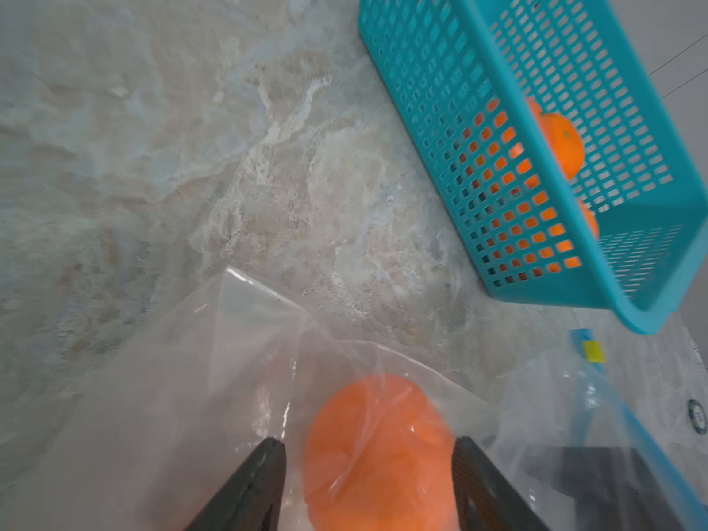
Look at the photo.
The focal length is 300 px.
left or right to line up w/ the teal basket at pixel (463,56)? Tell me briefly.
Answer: From what I can see, right.
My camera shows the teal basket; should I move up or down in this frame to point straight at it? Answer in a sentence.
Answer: The answer is up.
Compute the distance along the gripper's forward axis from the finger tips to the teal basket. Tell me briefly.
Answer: 0.171 meters.
